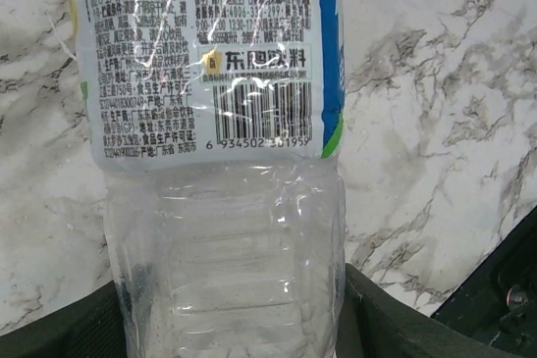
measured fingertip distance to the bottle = 73 millimetres
